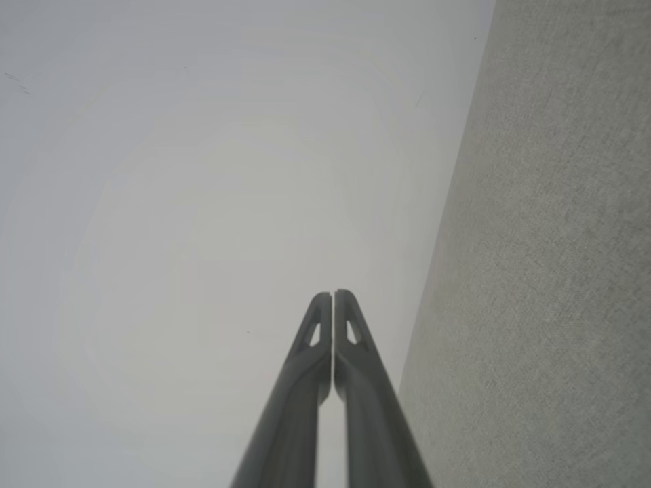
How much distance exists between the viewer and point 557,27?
0.20 metres

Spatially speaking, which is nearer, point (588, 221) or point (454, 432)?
point (588, 221)

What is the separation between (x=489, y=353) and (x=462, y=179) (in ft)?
0.58

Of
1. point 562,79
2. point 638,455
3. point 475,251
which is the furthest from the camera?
point 475,251

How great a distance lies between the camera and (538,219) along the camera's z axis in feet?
0.69

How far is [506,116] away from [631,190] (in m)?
0.14

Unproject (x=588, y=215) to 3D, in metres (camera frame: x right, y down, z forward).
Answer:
(0.136, -0.015, 0.168)

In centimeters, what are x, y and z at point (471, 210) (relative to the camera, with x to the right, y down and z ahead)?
(13.9, -3.2, 31.7)

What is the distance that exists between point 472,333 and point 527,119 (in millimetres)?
180

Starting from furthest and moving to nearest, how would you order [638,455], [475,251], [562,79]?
1. [475,251]
2. [562,79]
3. [638,455]

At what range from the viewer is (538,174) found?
211 millimetres

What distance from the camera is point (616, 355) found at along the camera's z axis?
5.92 inches

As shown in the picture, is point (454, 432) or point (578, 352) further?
point (454, 432)

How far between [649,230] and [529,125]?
11.7 centimetres

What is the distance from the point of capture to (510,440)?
9.13 inches

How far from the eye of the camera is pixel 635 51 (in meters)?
0.14

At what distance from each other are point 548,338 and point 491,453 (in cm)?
12.4

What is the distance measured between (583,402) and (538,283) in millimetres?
69

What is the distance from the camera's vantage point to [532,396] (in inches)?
8.21

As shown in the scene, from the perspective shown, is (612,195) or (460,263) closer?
(612,195)

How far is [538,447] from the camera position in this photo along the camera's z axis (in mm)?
201

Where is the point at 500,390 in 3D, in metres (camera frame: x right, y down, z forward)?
(0.131, 0.109, 0.246)

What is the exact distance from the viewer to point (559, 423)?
0.606 feet
